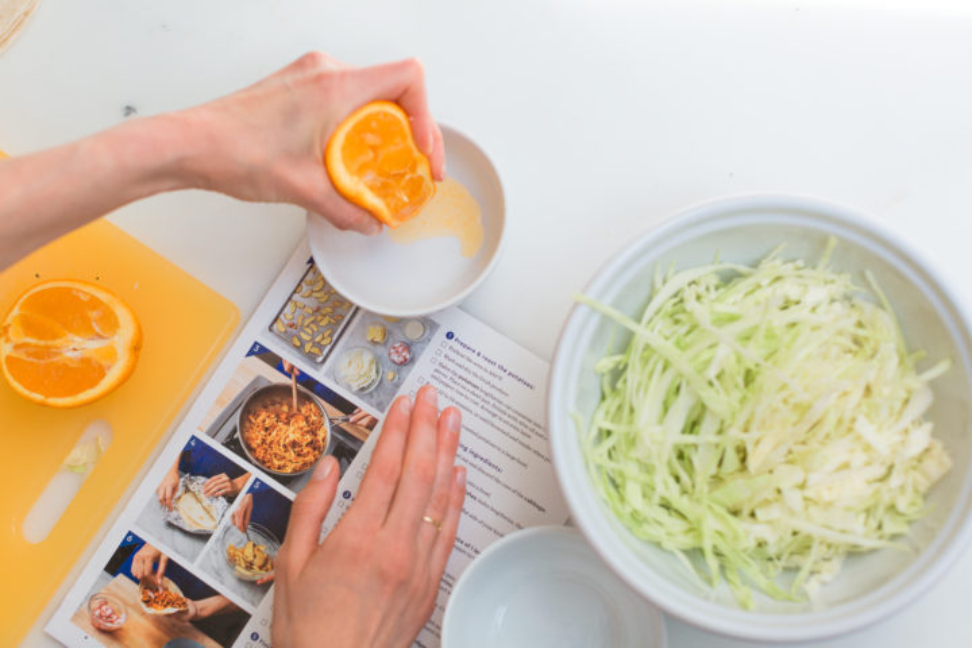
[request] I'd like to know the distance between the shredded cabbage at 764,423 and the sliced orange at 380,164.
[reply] 24.7 cm
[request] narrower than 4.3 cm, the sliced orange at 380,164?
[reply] Nope
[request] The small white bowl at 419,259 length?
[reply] 11.4 cm
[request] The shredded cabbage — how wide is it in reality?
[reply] 18.3 cm
